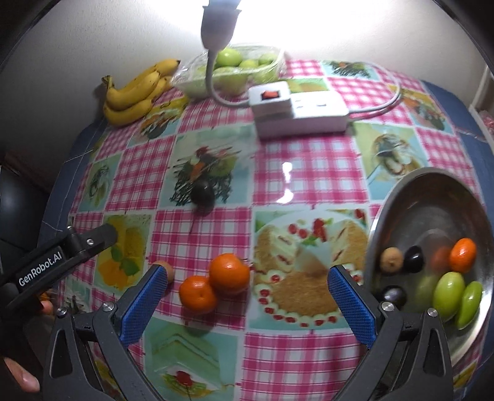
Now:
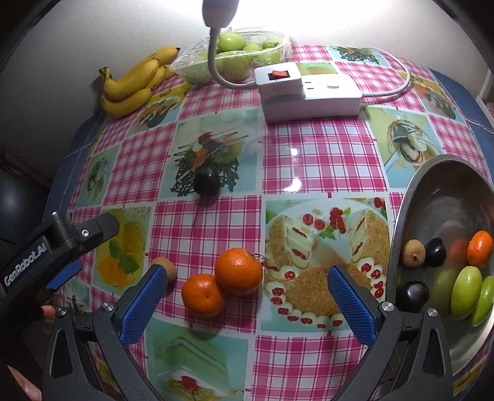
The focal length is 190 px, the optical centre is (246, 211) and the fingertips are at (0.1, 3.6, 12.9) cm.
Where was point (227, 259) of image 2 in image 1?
[219, 263]
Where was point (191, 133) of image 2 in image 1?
[189, 146]
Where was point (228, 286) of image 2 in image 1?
[220, 287]
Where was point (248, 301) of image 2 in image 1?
[238, 301]
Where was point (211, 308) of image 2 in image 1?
[205, 307]
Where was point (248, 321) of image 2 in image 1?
[237, 319]
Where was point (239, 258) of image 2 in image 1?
[230, 262]
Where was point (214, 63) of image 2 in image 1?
[211, 83]
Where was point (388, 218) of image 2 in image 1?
[367, 228]
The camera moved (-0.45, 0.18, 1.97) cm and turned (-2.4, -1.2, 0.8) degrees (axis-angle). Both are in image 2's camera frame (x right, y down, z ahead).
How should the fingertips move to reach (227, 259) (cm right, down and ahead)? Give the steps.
Same point in image 1: (219, 263)
Lens distortion: small
Corrected for the turn = (219, 263) rotated by (2.4, 1.2, -0.8) degrees = (224, 255)
Shift in y = 255 - 259 = -4 px, too small to triangulate
Estimated depth: about 12.7 cm
Right of the camera = (x - centre x) * depth / focal length = (227 - 246) * 12.7 / 190 = -1.3 cm
Down from the camera = (y - centre y) * depth / focal length = (259 - 211) * 12.7 / 190 = 3.2 cm
From the fingertips = (right, down, depth) - fingertips = (-1.3, 3.2, 12.7) - (0.1, 3.6, 12.9) = (-1.4, -0.4, -0.2) cm
Would the fingertips close on that exact spot? yes
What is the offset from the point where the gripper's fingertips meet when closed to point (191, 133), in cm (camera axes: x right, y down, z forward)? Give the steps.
Same point in image 1: (189, 146)
Lens distortion: small
Corrected for the turn = (189, 146) rotated by (2.4, 1.2, -0.8) degrees = (192, 138)
Shift in y = 138 - 133 = 5 px, too small to triangulate
Estimated depth: about 22.0 cm
Right of the camera: about -6.9 cm
Down from the camera: about -10.0 cm
From the fingertips = (right, down, depth) - fingertips = (-6.9, -10.0, 22.0) - (0.1, 3.6, 12.9) = (-7.0, -13.6, 9.1) cm
Would the fingertips close on that exact spot? no
